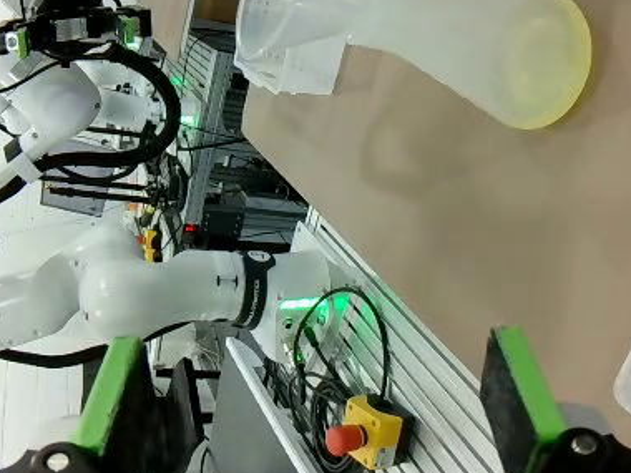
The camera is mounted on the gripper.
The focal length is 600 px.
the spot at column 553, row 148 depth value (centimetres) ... 40.4
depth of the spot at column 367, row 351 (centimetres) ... 87.1
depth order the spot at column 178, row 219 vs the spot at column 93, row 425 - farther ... spot at column 178, row 219
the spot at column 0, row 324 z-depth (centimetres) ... 79.3
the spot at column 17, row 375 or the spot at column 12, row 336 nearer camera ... spot at column 12, row 336
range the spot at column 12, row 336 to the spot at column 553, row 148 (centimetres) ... 76.6
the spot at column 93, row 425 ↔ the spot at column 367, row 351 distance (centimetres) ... 78.4
